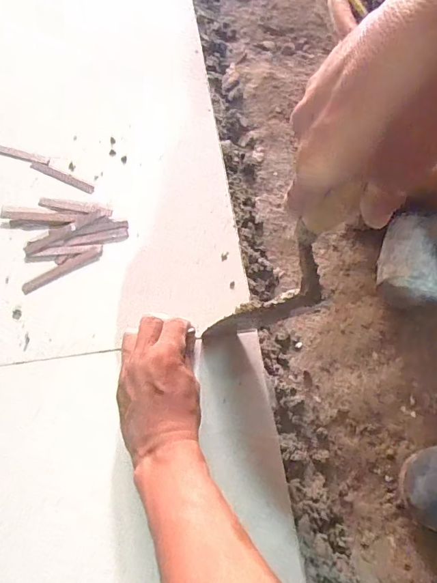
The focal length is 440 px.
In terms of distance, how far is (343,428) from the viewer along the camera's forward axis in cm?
46.1

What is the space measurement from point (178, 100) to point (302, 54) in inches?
9.20

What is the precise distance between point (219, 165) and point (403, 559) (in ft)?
1.494

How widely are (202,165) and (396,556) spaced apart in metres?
0.456

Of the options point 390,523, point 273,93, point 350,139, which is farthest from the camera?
point 273,93

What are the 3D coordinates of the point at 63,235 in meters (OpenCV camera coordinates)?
(-0.169, -0.061, 0.483)

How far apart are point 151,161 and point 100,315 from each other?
0.196 m

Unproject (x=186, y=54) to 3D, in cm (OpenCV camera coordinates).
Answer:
(-4.4, -32.1, 59.9)

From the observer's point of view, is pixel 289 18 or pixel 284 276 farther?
pixel 289 18

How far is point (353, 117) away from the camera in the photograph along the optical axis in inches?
8.08

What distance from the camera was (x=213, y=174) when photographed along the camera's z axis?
52.6 cm

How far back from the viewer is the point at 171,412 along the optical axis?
0.348 meters

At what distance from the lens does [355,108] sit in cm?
20.4

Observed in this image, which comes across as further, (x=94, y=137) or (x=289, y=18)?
(x=289, y=18)

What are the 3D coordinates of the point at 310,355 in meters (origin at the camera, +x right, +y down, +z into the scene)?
(0.100, 0.069, 0.481)

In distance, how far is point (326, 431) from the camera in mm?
455

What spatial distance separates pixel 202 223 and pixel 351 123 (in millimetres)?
298

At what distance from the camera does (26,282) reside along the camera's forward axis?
465 millimetres

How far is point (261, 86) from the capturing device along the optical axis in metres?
0.626

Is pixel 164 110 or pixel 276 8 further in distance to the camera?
pixel 276 8

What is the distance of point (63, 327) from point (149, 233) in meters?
0.135

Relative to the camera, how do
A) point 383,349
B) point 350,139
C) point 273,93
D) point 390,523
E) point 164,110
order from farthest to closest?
point 273,93, point 164,110, point 383,349, point 390,523, point 350,139

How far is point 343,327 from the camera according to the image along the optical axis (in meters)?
0.493
